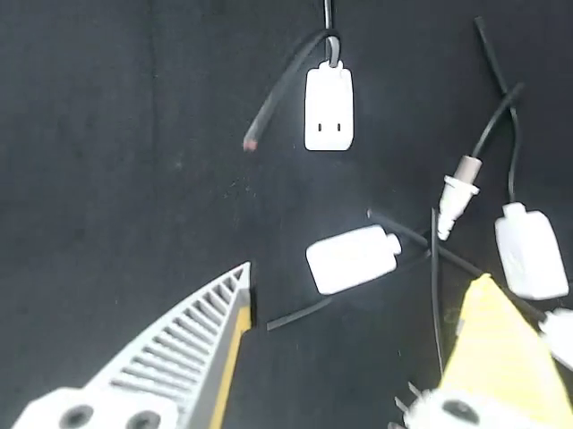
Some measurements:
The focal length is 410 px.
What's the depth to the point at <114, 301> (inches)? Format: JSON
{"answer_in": 10.4}
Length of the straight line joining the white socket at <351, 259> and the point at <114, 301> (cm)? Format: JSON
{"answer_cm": 15.4}
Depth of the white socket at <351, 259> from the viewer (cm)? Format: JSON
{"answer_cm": 24.0}
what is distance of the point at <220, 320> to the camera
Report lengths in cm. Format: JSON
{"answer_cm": 10.3}
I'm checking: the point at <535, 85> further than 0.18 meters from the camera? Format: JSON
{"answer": true}
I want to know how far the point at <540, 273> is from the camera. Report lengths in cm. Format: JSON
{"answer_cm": 23.3}
